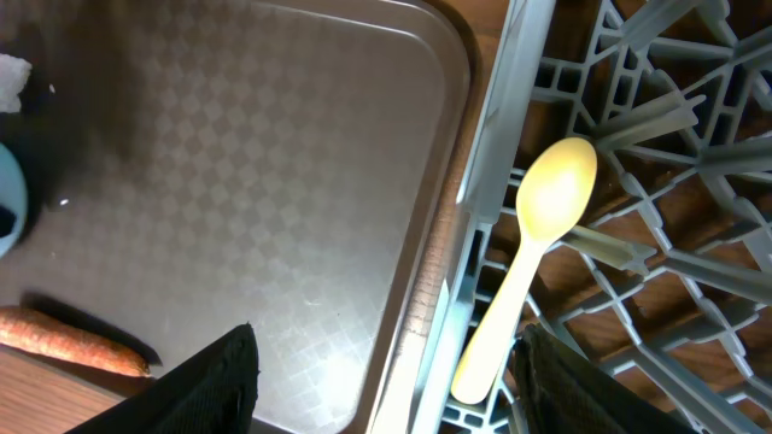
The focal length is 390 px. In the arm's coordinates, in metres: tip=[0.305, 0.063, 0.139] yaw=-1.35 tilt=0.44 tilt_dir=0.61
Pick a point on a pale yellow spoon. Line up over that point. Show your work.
Pale yellow spoon: pixel (559, 181)
Spot straight below the gripper: (425, 266)
Gap right in the picture ~ 0.065 m
Gap up in the picture ~ 0.049 m
Picture right, in the arm's axes = (cos(yaw), sin(yaw)) = (cos(-1.35), sin(-1.35)) = (0.219, -0.976)
Picture up, in the arm's axes = (-sin(yaw), cos(yaw)) = (0.976, 0.219)
Move = gap right * picture right + gap up * picture up = 0.065 * (0.219, -0.976) + 0.049 * (0.976, 0.219) = (0.062, -0.053) m
Target = tip + move = (0.305, 0.063) + (0.062, -0.053) = (0.367, 0.010) m
Length of the move = sqrt(0.062**2 + (-0.053)**2) = 0.082 m
Lined up to begin with (within 0.02 m)? 0.082 >= 0.02, so no
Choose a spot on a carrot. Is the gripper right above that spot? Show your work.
Carrot: pixel (33, 332)
Spot straight below the gripper: (425, 266)
Gap right in the picture ~ -0.274 m
Gap up in the picture ~ -0.053 m
Picture right, in the arm's axes = (cos(yaw), sin(yaw)) = (cos(-1.35), sin(-1.35)) = (0.219, -0.976)
Picture up, in the arm's axes = (-sin(yaw), cos(yaw)) = (0.976, 0.219)
Move = gap right * picture right + gap up * picture up = -0.274 * (0.219, -0.976) + (-0.053) * (0.976, 0.219) = (-0.112, 0.256) m
Target = tip + move = (0.305, 0.063) + (-0.112, 0.256) = (0.193, 0.319) m
Length of the move = sqrt((-0.112)**2 + 0.256**2) = 0.279 m
Lined up (within 0.02 m)? 0.279 >= 0.02, so no
